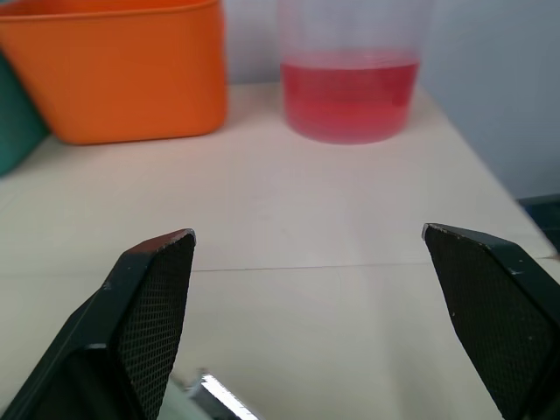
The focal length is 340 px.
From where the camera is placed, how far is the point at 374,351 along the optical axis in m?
0.203

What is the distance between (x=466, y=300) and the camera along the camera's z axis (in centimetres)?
8.0

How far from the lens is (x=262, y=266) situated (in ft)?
0.856

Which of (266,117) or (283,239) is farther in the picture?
(266,117)

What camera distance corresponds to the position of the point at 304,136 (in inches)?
16.27

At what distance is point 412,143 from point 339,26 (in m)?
0.152

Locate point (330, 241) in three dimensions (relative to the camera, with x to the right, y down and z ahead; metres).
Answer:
(0.040, 0.024, 0.277)

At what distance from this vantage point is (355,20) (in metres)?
0.323

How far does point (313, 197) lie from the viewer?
32.5 cm

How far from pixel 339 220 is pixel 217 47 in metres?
0.260

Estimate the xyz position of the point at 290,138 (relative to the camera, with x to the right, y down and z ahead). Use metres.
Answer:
(0.013, -0.088, 0.418)

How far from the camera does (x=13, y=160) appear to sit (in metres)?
0.404

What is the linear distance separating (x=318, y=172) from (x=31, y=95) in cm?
33.6

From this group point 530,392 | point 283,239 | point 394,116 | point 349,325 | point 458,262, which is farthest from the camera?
point 394,116

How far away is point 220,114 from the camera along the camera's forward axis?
0.443 meters

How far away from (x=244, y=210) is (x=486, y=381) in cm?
25.7

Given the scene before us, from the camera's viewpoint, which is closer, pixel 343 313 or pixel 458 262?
pixel 458 262

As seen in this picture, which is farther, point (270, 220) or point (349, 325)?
point (270, 220)

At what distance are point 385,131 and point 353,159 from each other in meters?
0.064

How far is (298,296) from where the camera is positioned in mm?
238

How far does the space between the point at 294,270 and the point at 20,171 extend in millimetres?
349

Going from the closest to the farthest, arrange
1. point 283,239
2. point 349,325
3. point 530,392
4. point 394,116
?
point 530,392, point 349,325, point 283,239, point 394,116

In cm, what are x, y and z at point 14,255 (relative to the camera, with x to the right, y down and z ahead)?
(-22.3, 3.7, 28.5)
